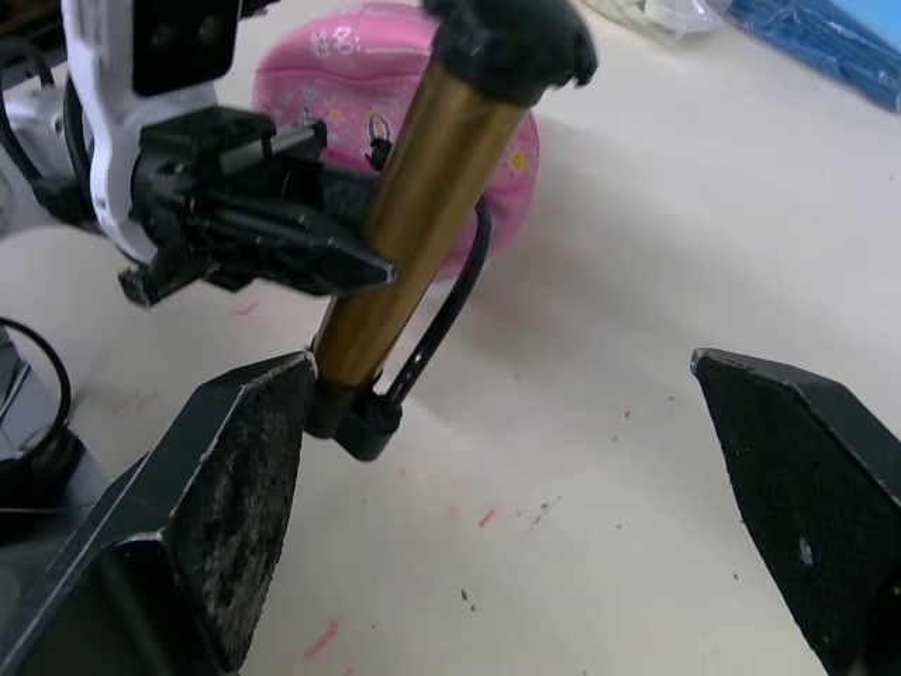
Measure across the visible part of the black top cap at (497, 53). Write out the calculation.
True span ≈ 3.9 cm
Opposite edges: (434, 53), (594, 53)
Span in pixels = 594 - 434 = 160 px
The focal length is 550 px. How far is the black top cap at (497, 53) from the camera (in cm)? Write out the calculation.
Distance from the camera = focal length · true span / span in pixels = 550 · 3.9 / 160 = 13.4 cm
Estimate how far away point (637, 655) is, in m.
0.251
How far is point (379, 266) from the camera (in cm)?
16.3
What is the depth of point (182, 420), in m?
0.069
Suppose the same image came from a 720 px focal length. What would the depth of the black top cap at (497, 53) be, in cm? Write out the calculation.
Distance from the camera = focal length · true span / span in pixels = 720 · 3.9 / 160 = 17.6 cm
